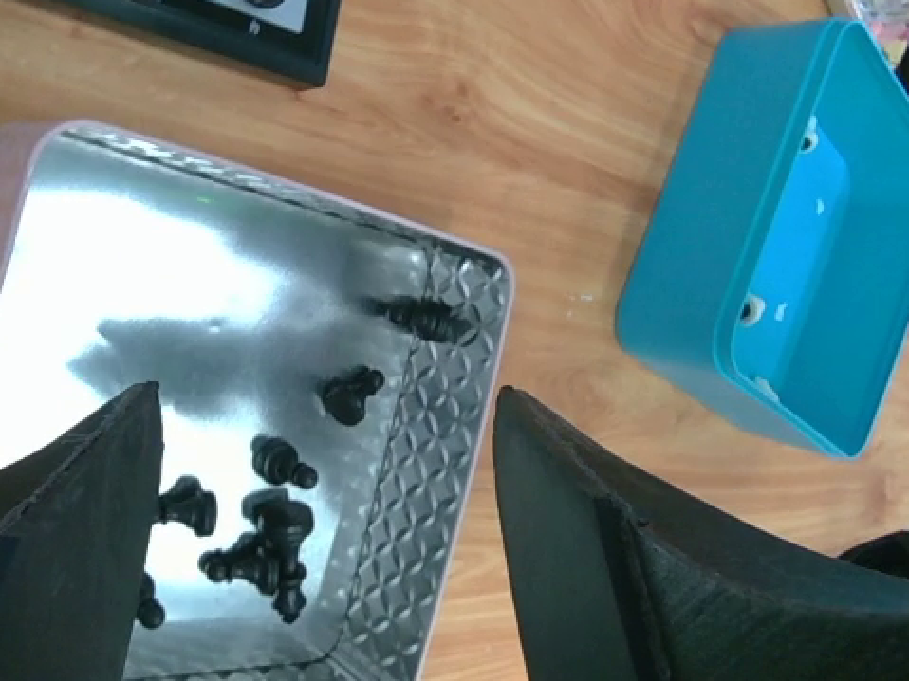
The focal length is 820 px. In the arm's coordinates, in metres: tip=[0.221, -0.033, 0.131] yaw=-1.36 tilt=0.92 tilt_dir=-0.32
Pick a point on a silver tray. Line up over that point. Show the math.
Silver tray: at (166, 266)
Spot straight below the gripper: (99, 309)
Gap right in the picture ≈ 0.022 m
Gap up in the picture ≈ 0.013 m
Picture right, in the arm's axes = (cos(yaw), sin(yaw)) = (cos(-1.36), sin(-1.36)) = (0.209, -0.978)
Picture up, in the arm's axes = (-sin(yaw), cos(yaw)) = (0.978, 0.209)
Move = gap right · picture right + gap up · picture up = 0.022 · (0.209, -0.978) + 0.013 · (0.978, 0.209) = (0.017, -0.019) m
New position = tip + move = (0.221, -0.033) + (0.017, -0.019) = (0.238, -0.052) m
Length of the move = √(0.017² + (-0.019)²) = 0.025 m
Lined up to begin with (within 0.02 m)? 0.025 ≥ 0.02, so no
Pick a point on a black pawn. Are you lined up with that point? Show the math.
Black pawn: at (344, 393)
Spot straight below the gripper: (99, 309)
Gap right in the picture ≈ 0.087 m
Gap up in the picture ≈ -0.036 m
Picture right, in the arm's axes = (cos(yaw), sin(yaw)) = (cos(-1.36), sin(-1.36)) = (0.209, -0.978)
Picture up, in the arm's axes = (-sin(yaw), cos(yaw)) = (0.978, 0.209)
Move = gap right · picture right + gap up · picture up = 0.087 · (0.209, -0.978) + (-0.036) · (0.978, 0.209) = (-0.017, -0.093) m
New position = tip + move = (0.221, -0.033) + (-0.017, -0.093) = (0.204, -0.126) m
Length of the move = √((-0.017)² + (-0.093)²) = 0.095 m
Lined up (within 0.02 m)? 0.095 ≥ 0.02, so no
